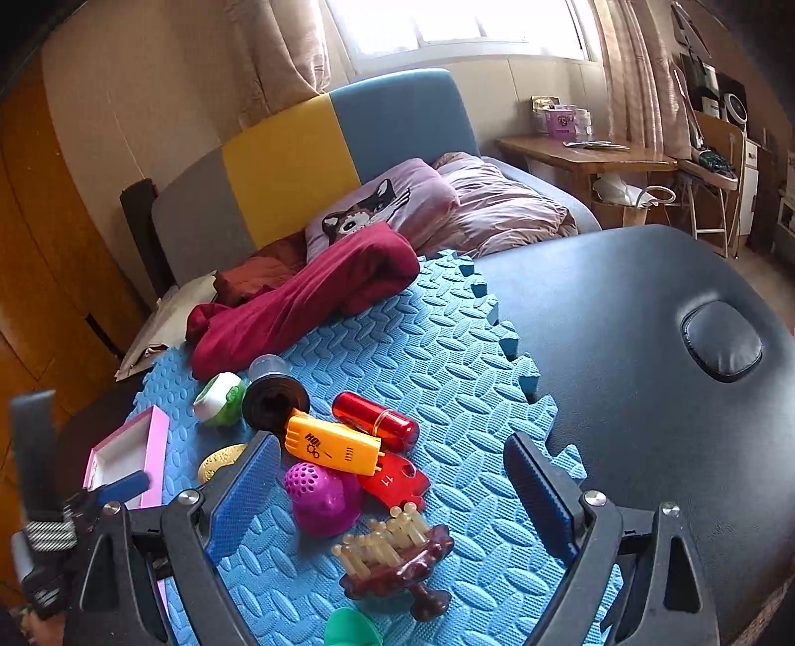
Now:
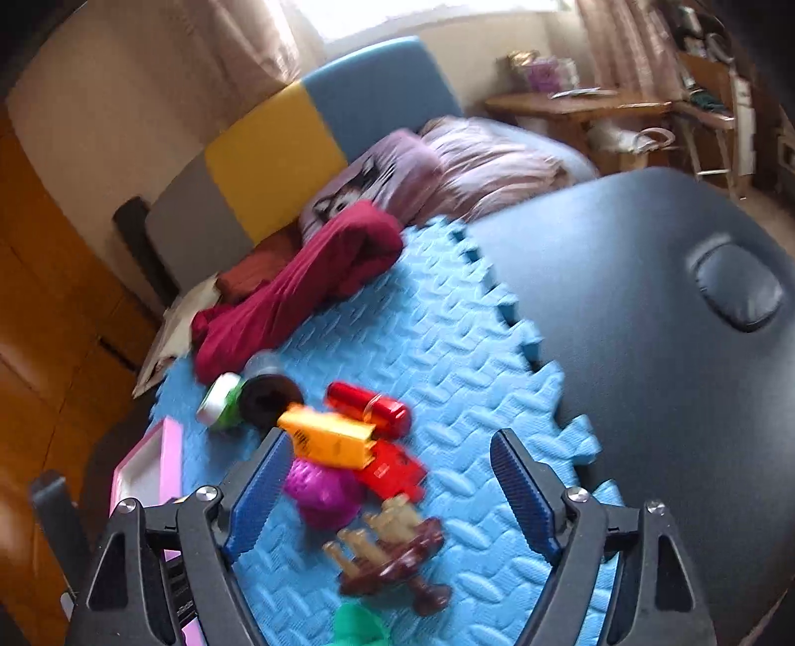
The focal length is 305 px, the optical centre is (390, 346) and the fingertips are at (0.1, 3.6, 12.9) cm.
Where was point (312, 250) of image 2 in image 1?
[327, 263]
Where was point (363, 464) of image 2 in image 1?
[372, 472]
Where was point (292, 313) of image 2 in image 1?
[300, 322]
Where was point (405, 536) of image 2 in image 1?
[417, 540]
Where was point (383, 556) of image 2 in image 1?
[397, 558]
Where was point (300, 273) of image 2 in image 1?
[314, 284]
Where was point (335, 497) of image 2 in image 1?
[340, 501]
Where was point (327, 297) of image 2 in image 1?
[336, 311]
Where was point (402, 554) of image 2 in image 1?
[416, 556]
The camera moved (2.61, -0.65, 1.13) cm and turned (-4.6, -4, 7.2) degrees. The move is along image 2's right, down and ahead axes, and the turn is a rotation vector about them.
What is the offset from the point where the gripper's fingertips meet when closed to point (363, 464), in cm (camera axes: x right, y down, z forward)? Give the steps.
In image 1: (372, 472)
Lens distortion: small
With the camera's turn undone = (372, 472) rotated by (4.6, 4, -7.2) degrees = (407, 444)
Disparity in x = 407 - 363 = 44 px
Pixels from centre = 407 - 390 = 17 px
Depth = (focal length * move right - pixels from centre * move ahead) / disparity = (305 * 2.61 - 17 * 1.13) / 44 = (796.05 - 19.21) / 44 = 776.84 / 44 = 17.7 cm
Right of the camera ~ -1.7 cm
Down from the camera ~ 7.2 cm
Offset = (right, down, depth) - fingertips = (-1.7, 7.2, 17.7) - (0.1, 3.6, 12.9) = (-1.8, 3.6, 4.8) cm
Between the fingers? no
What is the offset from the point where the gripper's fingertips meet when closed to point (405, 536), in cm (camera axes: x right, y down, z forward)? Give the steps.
In image 1: (417, 540)
Lens distortion: too large to triangulate
Depth by eye ~ 12.1 cm
Right of the camera ~ 0.7 cm
Down from the camera ~ 8.7 cm
Offset = (right, down, depth) - fingertips = (0.7, 8.7, 12.1) - (0.1, 3.6, 12.9) = (0.6, 5.1, -0.8) cm
Between the fingers? no
